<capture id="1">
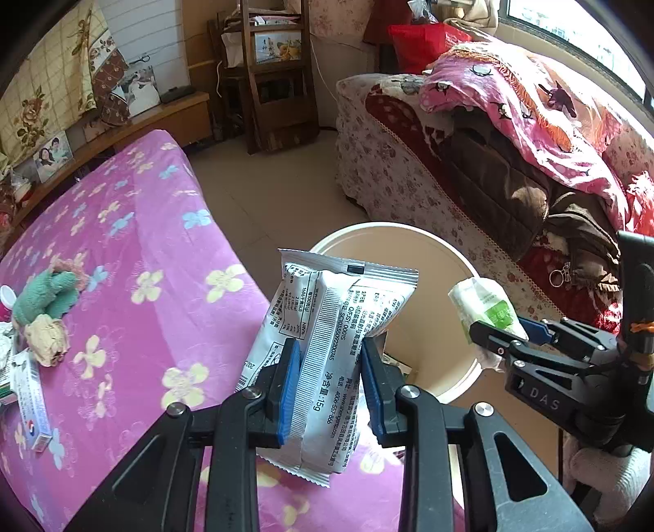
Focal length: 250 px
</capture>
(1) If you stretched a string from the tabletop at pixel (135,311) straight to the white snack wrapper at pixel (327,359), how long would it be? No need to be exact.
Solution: Roughly 181 millimetres.
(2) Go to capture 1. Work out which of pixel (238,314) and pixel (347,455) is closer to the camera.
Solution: Pixel (347,455), it seems.
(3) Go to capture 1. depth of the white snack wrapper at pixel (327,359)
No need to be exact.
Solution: Around 116 millimetres.
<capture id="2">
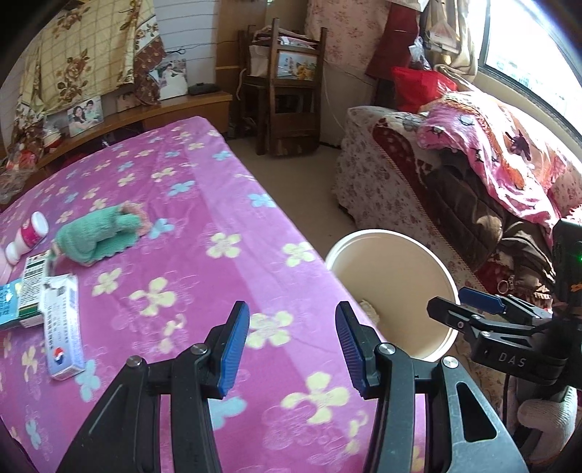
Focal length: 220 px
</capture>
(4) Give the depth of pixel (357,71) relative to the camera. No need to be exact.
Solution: Estimated at 1090 millimetres.
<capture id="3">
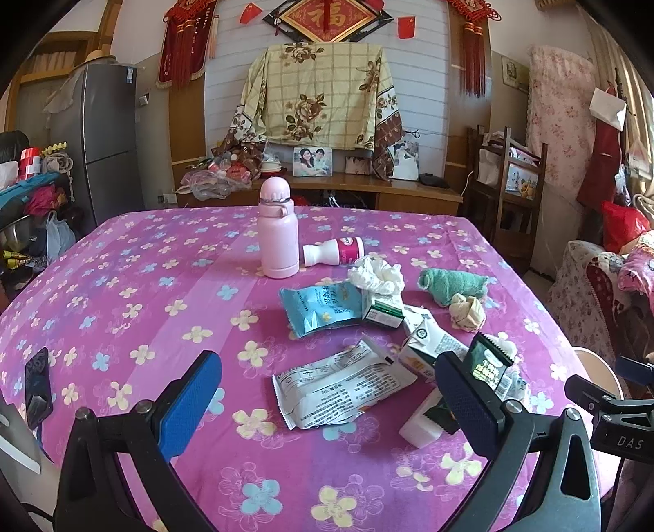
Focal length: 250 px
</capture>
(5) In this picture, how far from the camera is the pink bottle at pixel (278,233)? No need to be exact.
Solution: 387 millimetres, roughly.
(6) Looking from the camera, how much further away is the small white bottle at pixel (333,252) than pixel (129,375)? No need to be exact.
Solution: by 214 millimetres
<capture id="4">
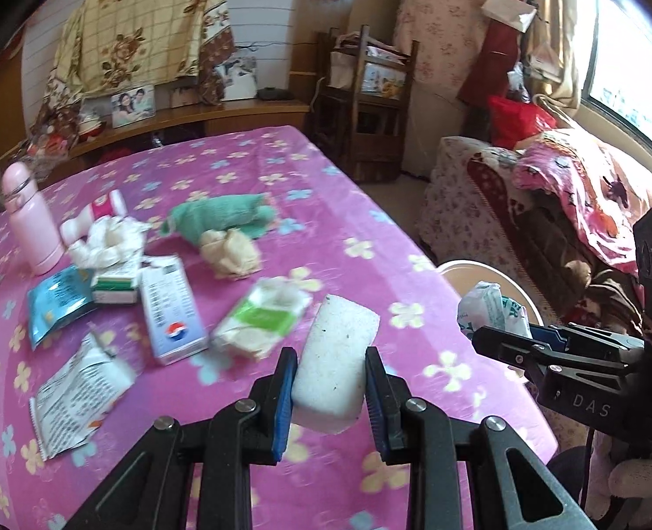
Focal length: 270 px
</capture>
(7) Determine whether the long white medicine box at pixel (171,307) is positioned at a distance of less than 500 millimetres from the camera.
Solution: yes
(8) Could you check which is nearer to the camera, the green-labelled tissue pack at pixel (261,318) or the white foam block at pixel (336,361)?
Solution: the white foam block
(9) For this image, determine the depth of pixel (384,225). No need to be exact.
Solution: Pixel (384,225) sits about 375 millimetres away.
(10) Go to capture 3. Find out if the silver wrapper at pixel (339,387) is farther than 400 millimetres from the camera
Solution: no
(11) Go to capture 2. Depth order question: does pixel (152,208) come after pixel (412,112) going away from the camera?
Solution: no
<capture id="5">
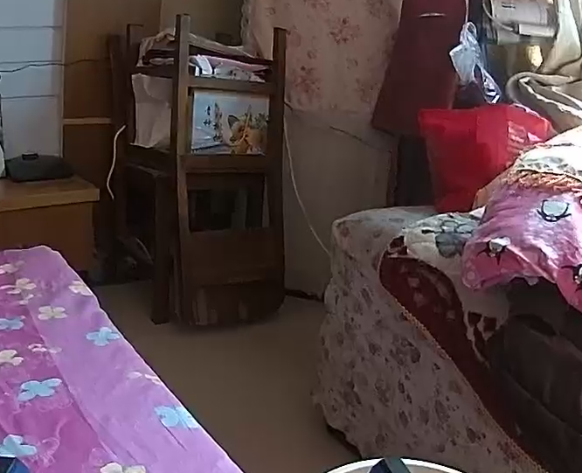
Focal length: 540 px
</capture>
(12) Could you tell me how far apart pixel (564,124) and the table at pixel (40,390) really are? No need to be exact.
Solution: They're about 1246 millimetres apart.
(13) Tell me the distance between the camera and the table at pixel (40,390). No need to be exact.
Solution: The camera is 429 millimetres from the table at pixel (40,390).
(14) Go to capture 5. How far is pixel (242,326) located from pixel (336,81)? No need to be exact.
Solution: Roughly 855 millimetres in a straight line.
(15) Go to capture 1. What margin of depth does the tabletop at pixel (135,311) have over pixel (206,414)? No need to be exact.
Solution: The tabletop at pixel (135,311) is 105 millimetres farther back.
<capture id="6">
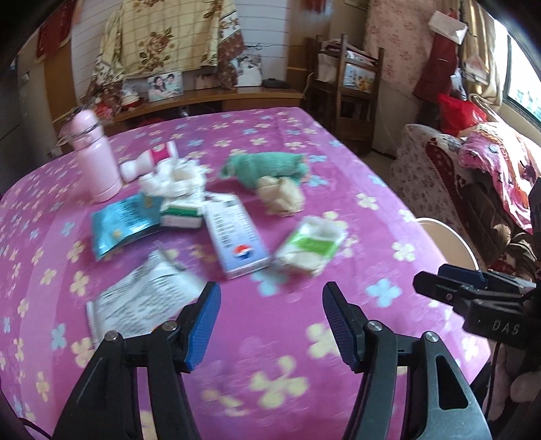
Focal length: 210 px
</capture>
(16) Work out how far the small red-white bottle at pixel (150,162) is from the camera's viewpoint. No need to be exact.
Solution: Roughly 312 millimetres from the viewpoint.
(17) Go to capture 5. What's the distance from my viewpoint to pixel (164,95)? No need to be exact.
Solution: Looks like 1522 millimetres.
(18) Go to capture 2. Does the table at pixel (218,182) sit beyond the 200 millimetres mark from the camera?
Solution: yes
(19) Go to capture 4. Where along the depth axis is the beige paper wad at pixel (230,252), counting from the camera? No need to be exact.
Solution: Roughly 243 millimetres from the viewpoint.
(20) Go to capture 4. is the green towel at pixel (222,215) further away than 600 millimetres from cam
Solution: no
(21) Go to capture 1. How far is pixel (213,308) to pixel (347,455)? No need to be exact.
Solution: The distance is about 142 millimetres.
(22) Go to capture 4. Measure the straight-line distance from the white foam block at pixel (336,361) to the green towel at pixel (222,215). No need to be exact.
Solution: It's about 221 millimetres.
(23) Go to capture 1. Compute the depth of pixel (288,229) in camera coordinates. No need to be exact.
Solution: About 865 millimetres from the camera.
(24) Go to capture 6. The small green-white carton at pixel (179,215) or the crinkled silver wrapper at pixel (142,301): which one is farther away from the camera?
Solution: The small green-white carton is further away.
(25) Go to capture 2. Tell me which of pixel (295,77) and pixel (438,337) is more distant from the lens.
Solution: Pixel (295,77).
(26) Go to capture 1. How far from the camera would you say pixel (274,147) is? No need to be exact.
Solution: Looks like 1172 millimetres.
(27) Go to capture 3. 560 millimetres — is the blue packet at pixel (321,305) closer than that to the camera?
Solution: yes
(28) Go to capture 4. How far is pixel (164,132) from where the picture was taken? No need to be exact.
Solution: Close to 1126 millimetres.
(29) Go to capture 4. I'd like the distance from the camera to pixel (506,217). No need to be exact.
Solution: 641 millimetres from the camera.
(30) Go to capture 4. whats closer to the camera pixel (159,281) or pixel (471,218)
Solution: Closer: pixel (159,281)
